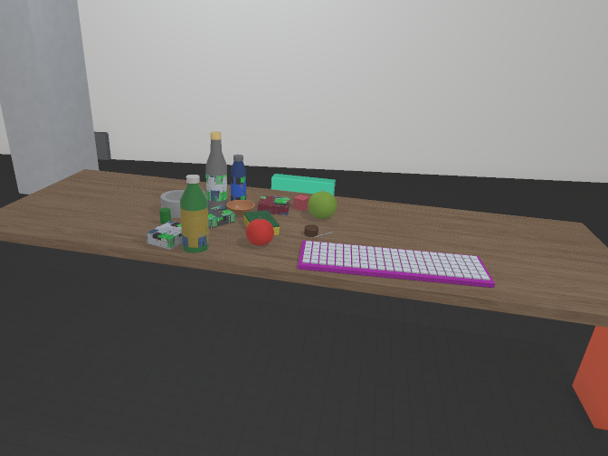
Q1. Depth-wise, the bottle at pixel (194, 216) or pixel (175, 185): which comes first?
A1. The bottle at pixel (194, 216).

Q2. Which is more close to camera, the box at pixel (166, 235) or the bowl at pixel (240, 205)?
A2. That would be the box.

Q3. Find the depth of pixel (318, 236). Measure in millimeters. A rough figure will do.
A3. Pixel (318, 236) sits about 1200 mm away.

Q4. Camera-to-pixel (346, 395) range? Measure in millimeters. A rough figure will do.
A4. Roughly 1547 mm.

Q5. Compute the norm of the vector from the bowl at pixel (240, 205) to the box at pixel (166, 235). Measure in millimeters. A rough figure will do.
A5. Straight line: 304 mm.

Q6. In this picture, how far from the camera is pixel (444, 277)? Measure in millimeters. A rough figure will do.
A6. Somewhere near 1016 mm.

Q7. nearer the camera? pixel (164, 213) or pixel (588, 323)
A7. The nearer one is pixel (588, 323).

